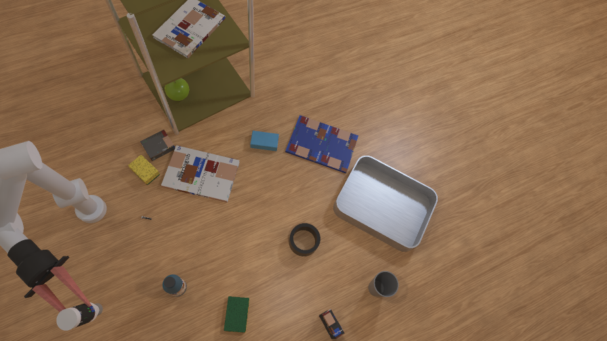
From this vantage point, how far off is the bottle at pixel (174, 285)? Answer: Around 114cm.
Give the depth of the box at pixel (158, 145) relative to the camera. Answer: Around 139cm.
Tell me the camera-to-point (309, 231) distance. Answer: Around 135cm.
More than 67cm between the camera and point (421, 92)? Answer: Yes.
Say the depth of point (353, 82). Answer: Around 160cm.
